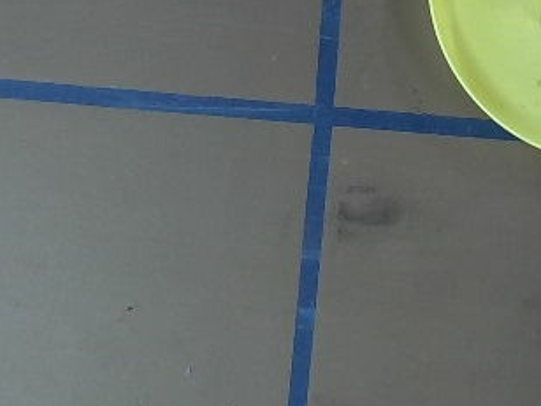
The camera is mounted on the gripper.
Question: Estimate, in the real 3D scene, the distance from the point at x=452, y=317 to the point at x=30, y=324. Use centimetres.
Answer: approx. 22.2 centimetres

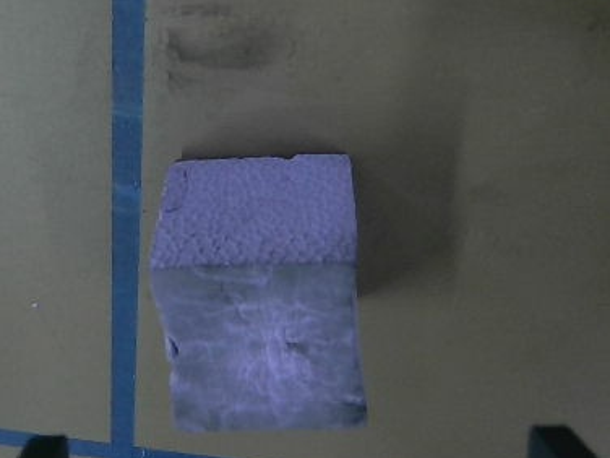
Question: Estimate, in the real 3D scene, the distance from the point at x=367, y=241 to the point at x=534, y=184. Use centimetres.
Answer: approx. 5.7 centimetres

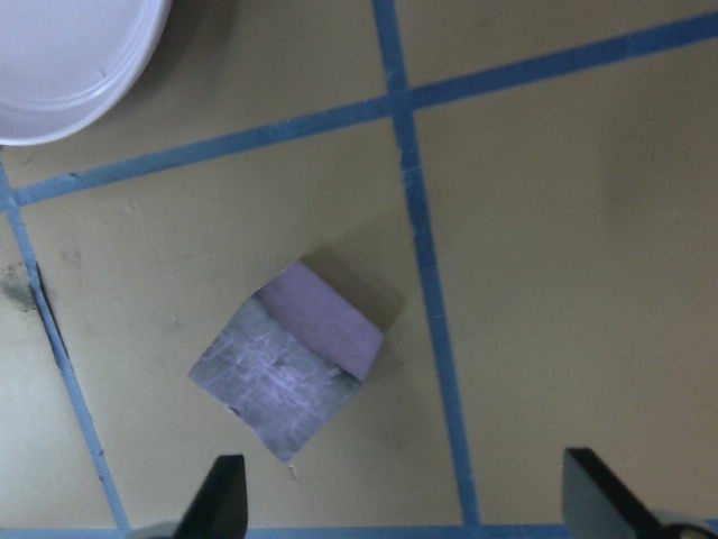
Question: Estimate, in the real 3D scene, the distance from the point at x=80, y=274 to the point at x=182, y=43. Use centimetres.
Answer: approx. 14.7 centimetres

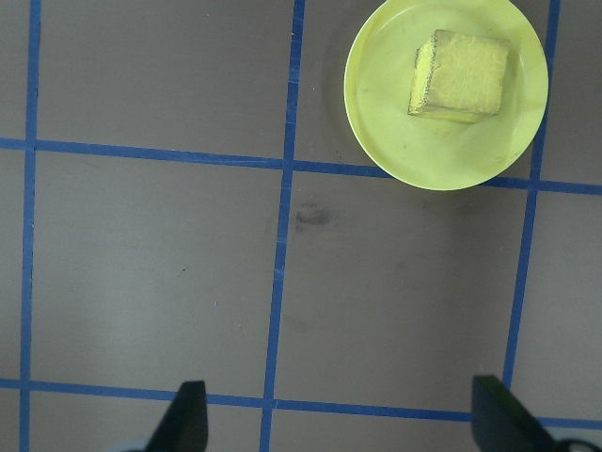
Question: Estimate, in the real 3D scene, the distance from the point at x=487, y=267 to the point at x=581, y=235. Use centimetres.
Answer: approx. 9.7 centimetres

